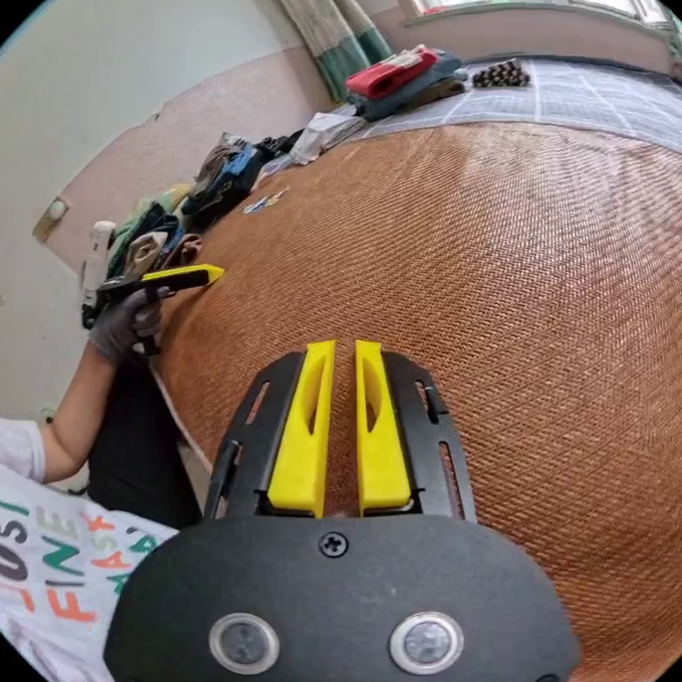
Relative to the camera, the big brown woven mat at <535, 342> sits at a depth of 13.8 cm.
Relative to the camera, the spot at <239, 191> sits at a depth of 66.8 cm.
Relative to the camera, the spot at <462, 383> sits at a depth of 14.9 cm.
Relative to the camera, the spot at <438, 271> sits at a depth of 20.5 cm.
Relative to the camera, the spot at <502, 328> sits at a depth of 15.4 cm.
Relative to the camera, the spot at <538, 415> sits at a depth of 11.7 cm.
